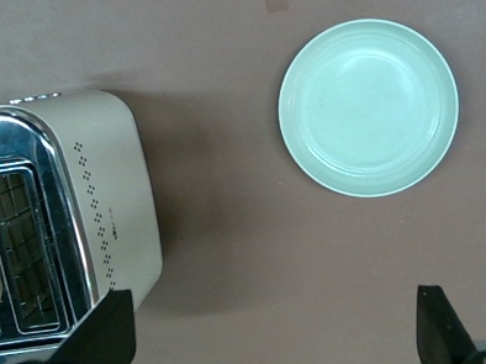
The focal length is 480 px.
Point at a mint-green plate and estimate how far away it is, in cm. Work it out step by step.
Location: (368, 106)
Edge pixels: (304, 171), (432, 44)
Span in pixels = √((432 - 304)² + (171 - 44)²) = 180 px
True span ≈ 20.0 cm
Depth = focal length × true span / span in pixels = 480 × 20.0 / 180 = 53.3 cm
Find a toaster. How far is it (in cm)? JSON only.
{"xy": [95, 186], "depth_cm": 42.7}
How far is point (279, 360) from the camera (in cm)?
60.2
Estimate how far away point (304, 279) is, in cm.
58.5
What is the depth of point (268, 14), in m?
0.541
